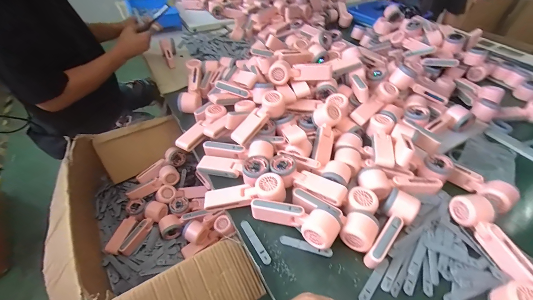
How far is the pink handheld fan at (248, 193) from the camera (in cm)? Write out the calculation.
Edge pixels: (204, 198), (285, 187)
Physical span: about 17.0 cm
Apparent span = sqrt((285 - 204)^2 + (198 - 187)^2) = 82 px
Focal length: about 250 px
Distance from the camera = focal length * physical span / apparent span = 250 * 17.0 / 82 = 51.8 cm
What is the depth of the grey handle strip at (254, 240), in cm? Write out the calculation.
Edge pixels: (241, 221), (269, 264)
Physical span: about 9.8 cm
Apparent span = sqrt((269 - 241)^2 + (264 - 221)^2) = 51 px
Distance from the camera = focal length * physical span / apparent span = 250 * 9.8 / 51 = 48.0 cm
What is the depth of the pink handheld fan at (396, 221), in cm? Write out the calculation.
Edge pixels: (410, 194), (366, 266)
Physical span: about 15.7 cm
Apparent span = sqrt((410 - 366)^2 + (266 - 194)^2) = 84 px
Distance from the camera = focal length * physical span / apparent span = 250 * 15.7 / 84 = 46.7 cm
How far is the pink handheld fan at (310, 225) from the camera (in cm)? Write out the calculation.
Edge pixels: (254, 199), (336, 238)
Physical span: about 17.5 cm
Apparent span = sqrt((336 - 254)^2 + (238 - 199)^2) = 91 px
Distance from the camera = focal length * physical span / apparent span = 250 * 17.5 / 91 = 48.1 cm
